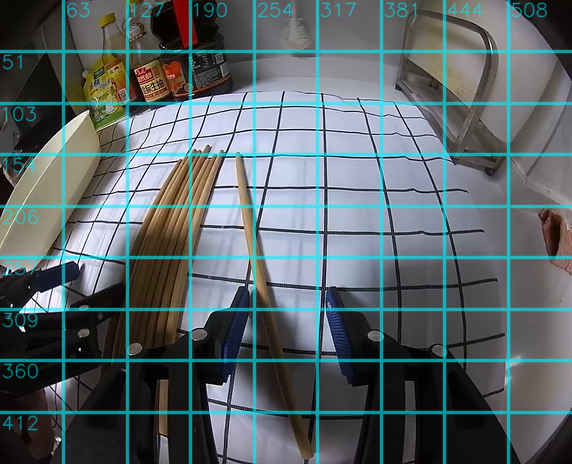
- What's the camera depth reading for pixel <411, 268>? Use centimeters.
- 12.2 centimetres.
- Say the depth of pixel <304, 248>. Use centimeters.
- 14.1 centimetres.
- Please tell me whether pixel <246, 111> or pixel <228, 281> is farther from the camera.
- Pixel <246, 111>.
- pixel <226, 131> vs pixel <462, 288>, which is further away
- Pixel <226, 131>.
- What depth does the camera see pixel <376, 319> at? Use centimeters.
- 11.3 centimetres.
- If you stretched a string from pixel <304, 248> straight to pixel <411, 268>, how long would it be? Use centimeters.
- 7.1 centimetres.
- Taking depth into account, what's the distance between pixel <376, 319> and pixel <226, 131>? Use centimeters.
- 22.2 centimetres.
